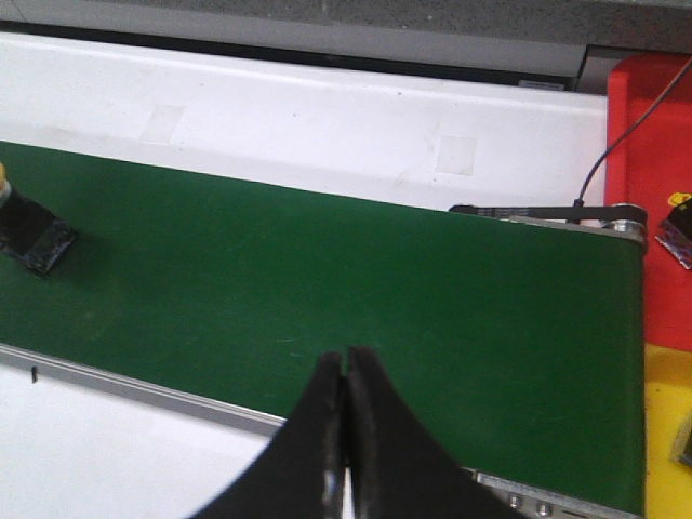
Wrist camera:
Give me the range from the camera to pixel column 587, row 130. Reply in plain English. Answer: From the viewpoint of this photo, pixel column 587, row 130 is 44.7 cm away.
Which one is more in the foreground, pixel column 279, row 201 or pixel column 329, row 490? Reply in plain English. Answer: Comparing pixel column 279, row 201 with pixel column 329, row 490, the nearer to the camera is pixel column 329, row 490.
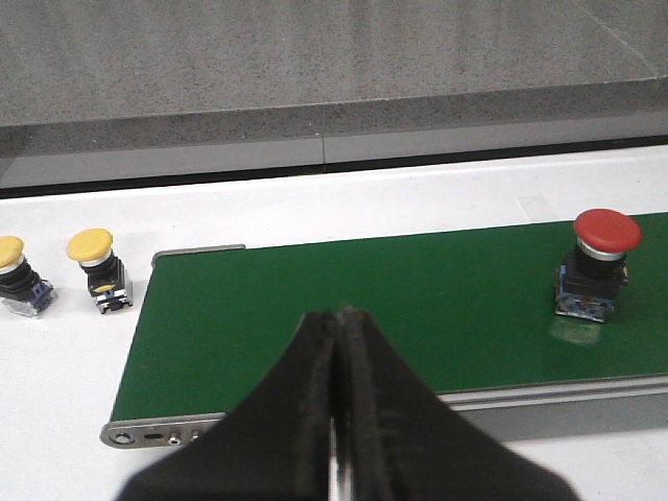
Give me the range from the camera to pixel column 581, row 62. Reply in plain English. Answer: From the viewpoint of this photo, pixel column 581, row 62 is 60.2 cm away.
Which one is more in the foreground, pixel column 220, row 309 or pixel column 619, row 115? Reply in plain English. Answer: Comparing pixel column 220, row 309 with pixel column 619, row 115, the nearer to the camera is pixel column 220, row 309.
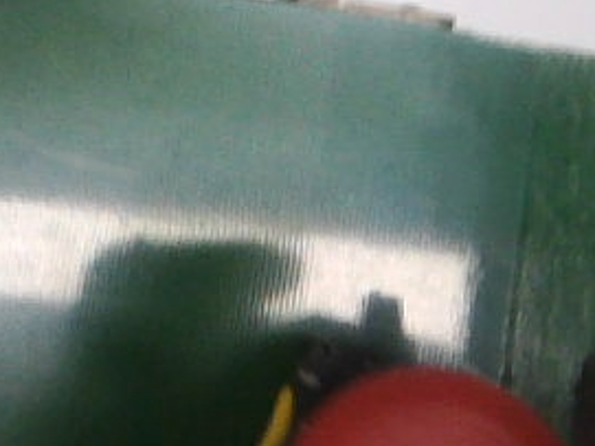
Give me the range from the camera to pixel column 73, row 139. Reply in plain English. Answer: From the viewpoint of this photo, pixel column 73, row 139 is 20.0 cm away.
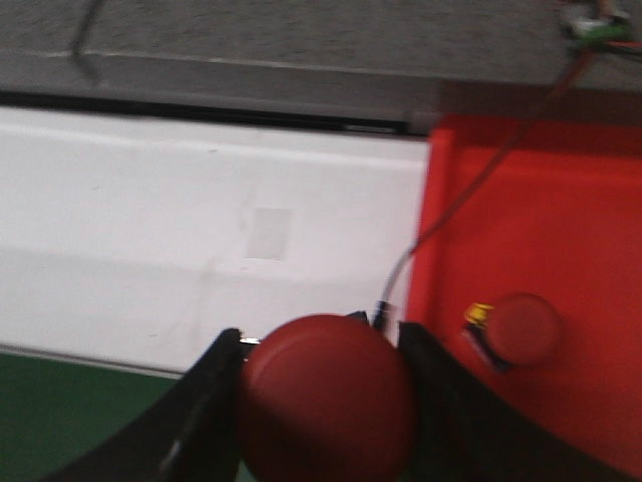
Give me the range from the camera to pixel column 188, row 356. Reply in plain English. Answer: From the viewpoint of this photo, pixel column 188, row 356 is 35.4 cm away.
